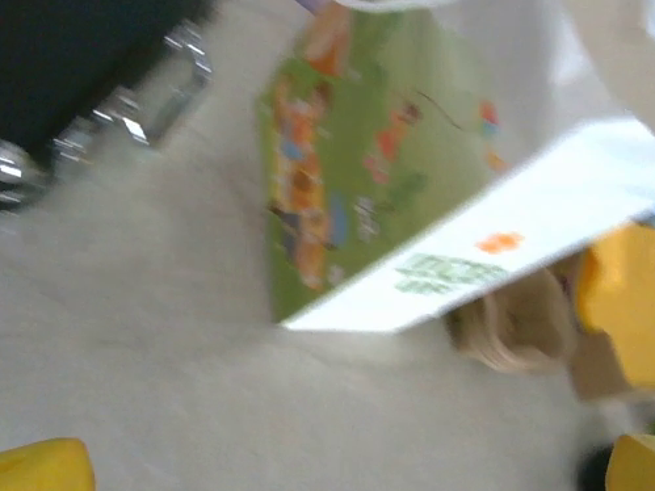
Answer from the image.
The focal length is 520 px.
> In your own frame, how far and which ways do you need to move to touch the bag at (432, 176), in metres? No need to be exact. Digits only. Positive means right and up and forward.
(0.04, 0.00, 0.18)
